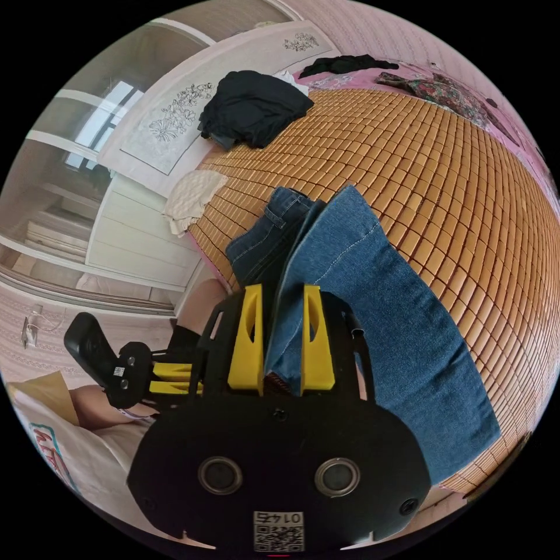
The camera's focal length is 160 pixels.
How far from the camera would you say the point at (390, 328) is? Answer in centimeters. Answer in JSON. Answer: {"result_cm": 17.5}
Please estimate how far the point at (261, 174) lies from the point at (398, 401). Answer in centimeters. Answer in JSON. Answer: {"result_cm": 54.3}
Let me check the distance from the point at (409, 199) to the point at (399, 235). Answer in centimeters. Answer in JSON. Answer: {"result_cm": 7.7}
